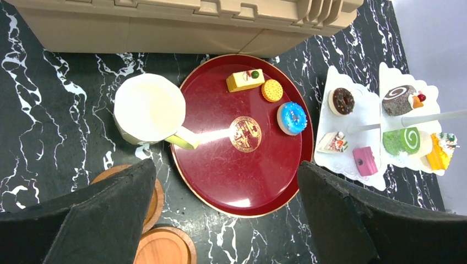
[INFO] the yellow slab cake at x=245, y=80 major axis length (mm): 70
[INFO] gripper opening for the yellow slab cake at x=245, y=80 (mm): 33
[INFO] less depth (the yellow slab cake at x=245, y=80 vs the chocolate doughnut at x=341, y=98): yellow slab cake
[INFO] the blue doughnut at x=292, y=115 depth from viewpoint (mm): 479
